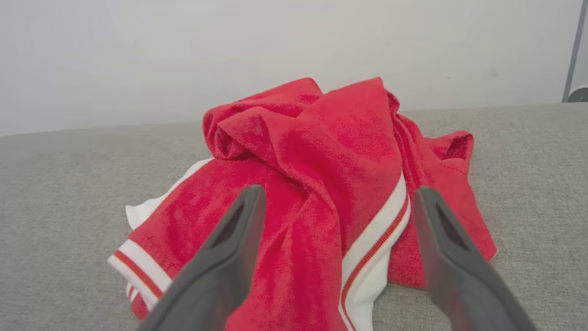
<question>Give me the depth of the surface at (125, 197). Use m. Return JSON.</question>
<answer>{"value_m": 0.341}</answer>
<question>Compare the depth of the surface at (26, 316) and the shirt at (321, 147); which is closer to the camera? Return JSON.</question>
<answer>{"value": "shirt at (321, 147)"}</answer>
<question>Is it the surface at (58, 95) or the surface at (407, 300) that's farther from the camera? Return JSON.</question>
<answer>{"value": "surface at (58, 95)"}</answer>
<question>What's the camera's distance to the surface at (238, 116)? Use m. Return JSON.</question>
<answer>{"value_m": 0.216}</answer>
